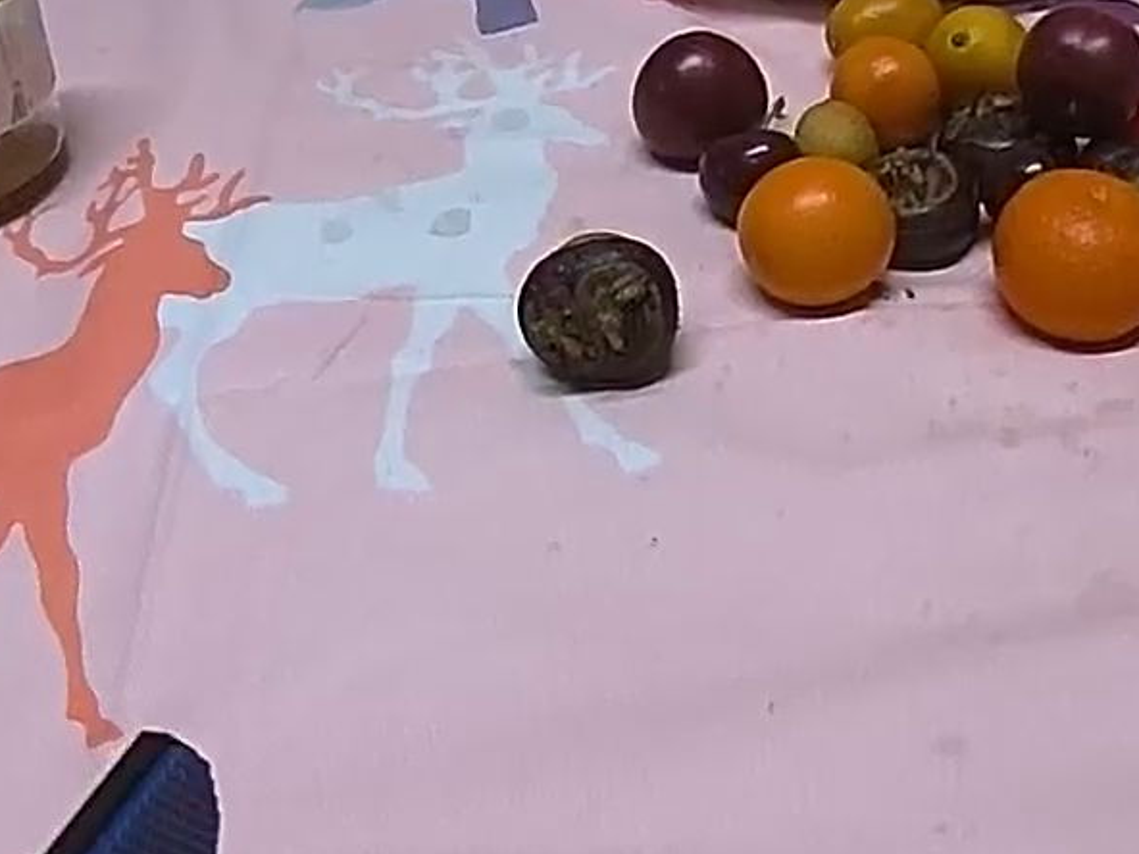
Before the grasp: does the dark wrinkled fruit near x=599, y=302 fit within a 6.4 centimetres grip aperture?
yes
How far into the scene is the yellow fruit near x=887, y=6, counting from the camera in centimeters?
37.6 centimetres
